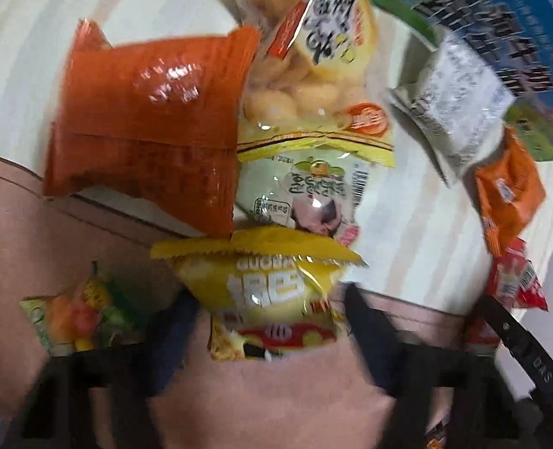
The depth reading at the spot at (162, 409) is 13cm.
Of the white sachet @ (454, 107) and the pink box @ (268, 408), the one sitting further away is the pink box.
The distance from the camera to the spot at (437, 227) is 16cm.
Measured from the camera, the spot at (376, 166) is 14cm away.
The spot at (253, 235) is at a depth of 10cm.
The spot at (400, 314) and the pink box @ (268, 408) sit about 12cm from each other.
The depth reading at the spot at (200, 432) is 14cm.
